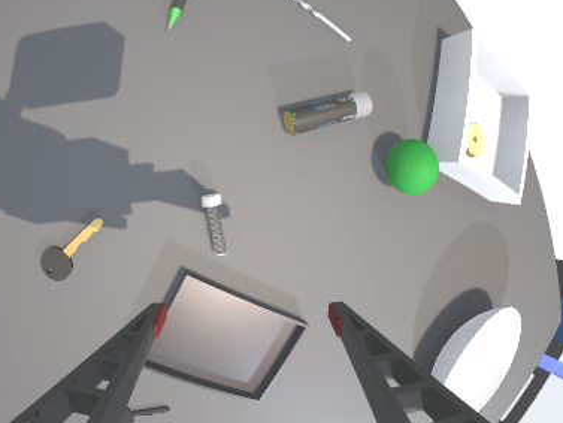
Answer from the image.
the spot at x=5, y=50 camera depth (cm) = 13.7
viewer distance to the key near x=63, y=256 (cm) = 17.0
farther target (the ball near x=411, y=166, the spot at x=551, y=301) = spot at x=551, y=301
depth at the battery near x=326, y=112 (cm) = 20.6
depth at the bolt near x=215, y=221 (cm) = 19.7
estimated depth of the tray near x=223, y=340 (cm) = 21.7
